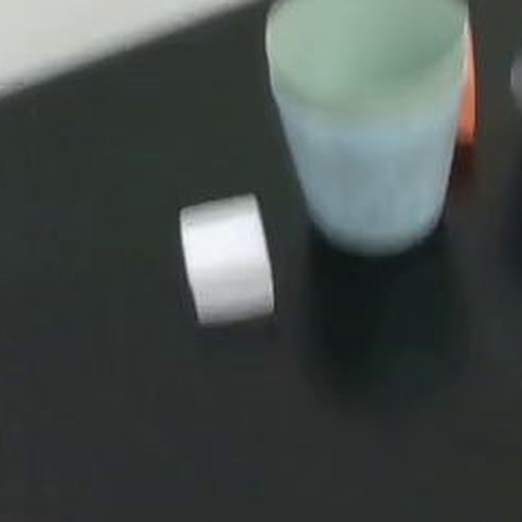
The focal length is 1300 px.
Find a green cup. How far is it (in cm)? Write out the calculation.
Position in the image: (366, 43)
Edge pixels: (279, 108), (458, 108)
Apparent size = 458 - 279 = 179 px
True size ≈ 7.0 cm
Depth = focal length × true size / apparent size = 1300 × 7.0 / 179 = 50.8 cm
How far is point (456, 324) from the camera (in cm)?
52.5
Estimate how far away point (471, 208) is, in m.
0.573
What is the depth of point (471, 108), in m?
0.601
